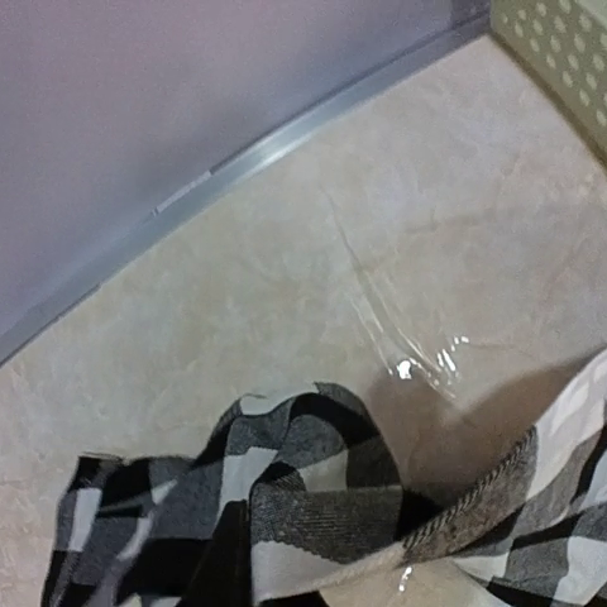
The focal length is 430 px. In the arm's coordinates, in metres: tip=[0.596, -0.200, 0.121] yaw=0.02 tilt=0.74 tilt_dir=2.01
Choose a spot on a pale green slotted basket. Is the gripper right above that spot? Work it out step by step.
Pale green slotted basket: pixel (577, 37)
Going straight down, the gripper lands at: (335, 455)
Offset right in the image ≈ 0.148 m
Offset up in the image ≈ 0.188 m
Image right, in the arm's axes = (cos(yaw), sin(yaw)) = (cos(0.02), sin(0.02)) = (1.000, 0.020)
Image up, in the arm's axes = (-sin(yaw), cos(yaw)) = (-0.020, 1.000)
Move = offset right · image right + offset up · image up = 0.148 · (1.000, 0.020) + 0.188 · (-0.020, 1.000) = (0.144, 0.191) m
Target = tip + move = (0.596, -0.200) + (0.144, 0.191) = (0.740, -0.009) m
Distance to move = √(0.144² + 0.191²) = 0.239 m
Lined up (within 0.02 m)? 0.239 ≥ 0.02, so no
